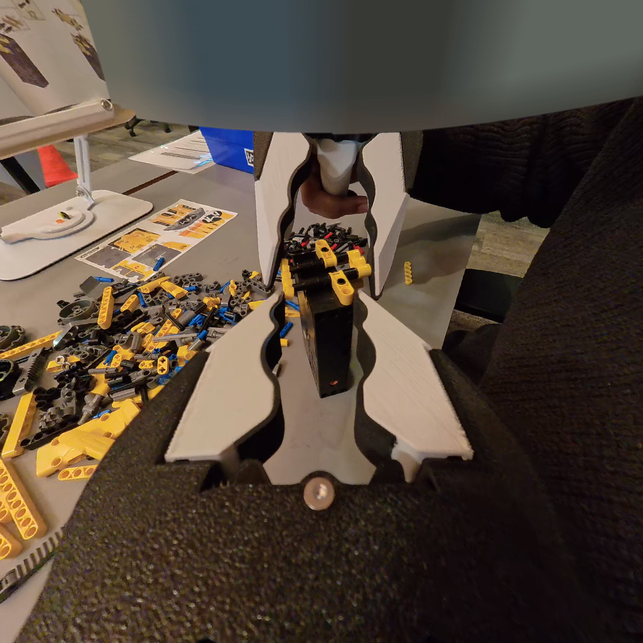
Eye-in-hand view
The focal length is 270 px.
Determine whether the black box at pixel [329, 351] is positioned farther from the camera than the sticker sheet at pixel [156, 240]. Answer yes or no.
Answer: no
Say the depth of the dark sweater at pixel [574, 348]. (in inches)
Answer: 5.8 inches
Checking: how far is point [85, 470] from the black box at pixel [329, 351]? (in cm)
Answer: 18.8 centimetres
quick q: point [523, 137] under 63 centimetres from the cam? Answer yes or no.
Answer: yes
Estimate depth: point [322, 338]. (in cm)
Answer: 16.3 centimetres
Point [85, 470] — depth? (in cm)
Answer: 18.7 centimetres
